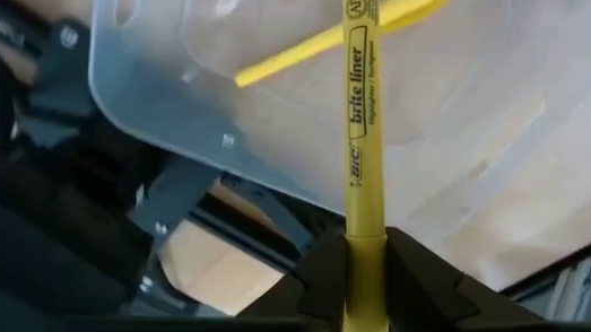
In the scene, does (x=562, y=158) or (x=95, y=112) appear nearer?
(x=95, y=112)

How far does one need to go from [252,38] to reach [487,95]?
17.7cm

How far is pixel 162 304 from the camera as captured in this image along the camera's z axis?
40.0 cm

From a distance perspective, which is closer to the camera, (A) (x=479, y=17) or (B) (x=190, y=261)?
(A) (x=479, y=17)

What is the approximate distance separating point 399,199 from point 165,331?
32.1 cm

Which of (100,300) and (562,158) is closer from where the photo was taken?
(100,300)

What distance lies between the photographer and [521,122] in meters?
0.278

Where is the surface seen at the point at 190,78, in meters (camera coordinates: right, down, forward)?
(-0.072, -0.060, 0.260)

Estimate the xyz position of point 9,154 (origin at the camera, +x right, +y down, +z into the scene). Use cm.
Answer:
(-12.0, -0.5, 16.1)

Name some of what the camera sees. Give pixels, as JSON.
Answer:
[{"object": "clear bin", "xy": [168, 85]}]

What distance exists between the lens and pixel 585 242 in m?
0.344

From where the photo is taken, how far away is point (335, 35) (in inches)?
9.22

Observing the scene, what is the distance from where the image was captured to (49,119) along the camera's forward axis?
9.77 inches

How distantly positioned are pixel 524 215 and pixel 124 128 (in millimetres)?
344

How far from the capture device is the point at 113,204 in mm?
200

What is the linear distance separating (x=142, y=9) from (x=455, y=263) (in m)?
0.368

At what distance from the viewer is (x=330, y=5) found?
0.228 meters

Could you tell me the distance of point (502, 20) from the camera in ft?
0.780
